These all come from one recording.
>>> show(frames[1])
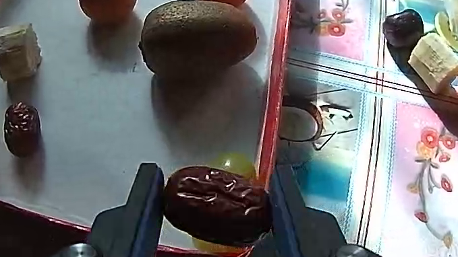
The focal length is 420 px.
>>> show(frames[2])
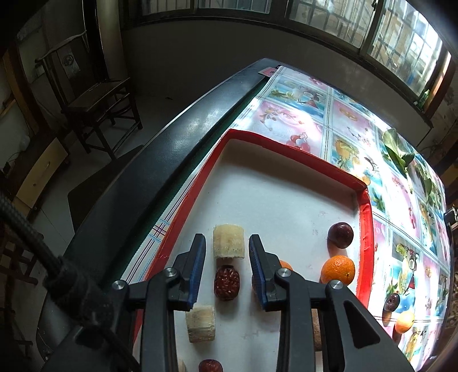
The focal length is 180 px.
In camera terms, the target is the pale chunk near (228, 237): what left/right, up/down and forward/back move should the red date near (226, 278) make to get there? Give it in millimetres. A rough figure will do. right by 1 mm, up by 32 mm, forward by 10 mm
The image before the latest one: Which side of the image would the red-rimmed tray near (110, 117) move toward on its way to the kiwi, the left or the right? right
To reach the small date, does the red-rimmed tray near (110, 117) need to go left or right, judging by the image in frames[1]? right
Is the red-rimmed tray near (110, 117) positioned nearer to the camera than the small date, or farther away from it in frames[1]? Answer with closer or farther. farther
